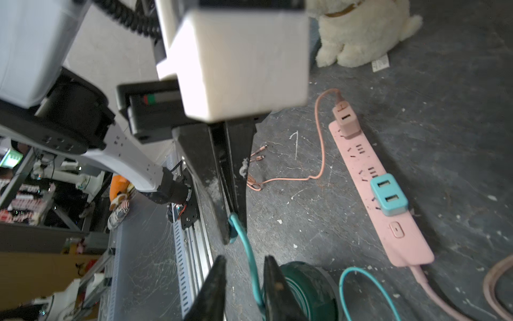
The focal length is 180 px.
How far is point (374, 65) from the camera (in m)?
0.361
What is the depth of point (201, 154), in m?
0.109
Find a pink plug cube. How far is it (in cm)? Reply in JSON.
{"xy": [345, 119], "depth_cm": 28.8}
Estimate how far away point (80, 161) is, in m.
0.328
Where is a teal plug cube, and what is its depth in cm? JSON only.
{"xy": [388, 195], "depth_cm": 22.0}
